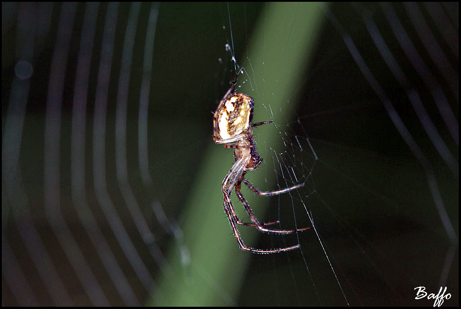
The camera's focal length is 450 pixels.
The hanging spider at 245,160, length end to end? A rough figure will do. Approx. 18 mm.
Determine the physical width of the hanging spider at 245,160. A rough figure will do. Approx. 8 mm.
What's the depth to the hanging spider at 245,160? A rough figure will do. Approx. 48 mm.
